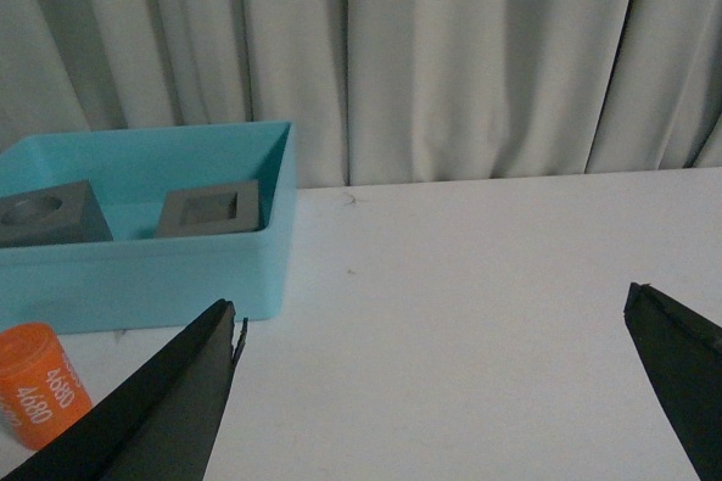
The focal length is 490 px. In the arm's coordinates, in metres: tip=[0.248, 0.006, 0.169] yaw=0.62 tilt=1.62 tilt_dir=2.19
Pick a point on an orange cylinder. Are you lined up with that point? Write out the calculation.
Orange cylinder: pixel (32, 382)
Going straight down, the gripper lands: below the picture
Offset right in the picture ~ -0.237 m
Offset up in the picture ~ 0.142 m
Picture right, in the arm's axes = (cos(yaw), sin(yaw)) = (cos(0.62), sin(0.62)) = (0.814, 0.581)
Picture up, in the arm's axes = (-sin(yaw), cos(yaw)) = (-0.581, 0.814)
Move = offset right * picture right + offset up * picture up = -0.237 * (0.814, 0.581) + 0.142 * (-0.581, 0.814) = (-0.275, -0.022) m
New position = tip + move = (0.248, 0.006) + (-0.275, -0.022) = (-0.027, -0.016) m
Distance to move = sqrt((-0.275)**2 + (-0.022)**2) = 0.276 m
Lined up (within 0.02 m)? 0.276 >= 0.02, so no
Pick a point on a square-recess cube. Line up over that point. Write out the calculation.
Square-recess cube: pixel (227, 207)
Going straight down, the gripper lands: below the picture
Offset right in the picture ~ -0.154 m
Offset up in the picture ~ 0.328 m
Picture right, in the arm's axes = (cos(yaw), sin(yaw)) = (cos(0.62), sin(0.62)) = (0.814, 0.581)
Picture up, in the arm's axes = (-sin(yaw), cos(yaw)) = (-0.581, 0.814)
Move = offset right * picture right + offset up * picture up = -0.154 * (0.814, 0.581) + 0.328 * (-0.581, 0.814) = (-0.316, 0.178) m
New position = tip + move = (0.248, 0.006) + (-0.316, 0.178) = (-0.068, 0.184) m
Distance to move = sqrt((-0.316)**2 + 0.178**2) = 0.363 m
Lined up already (within 0.02 m)? 0.363 >= 0.02, so no
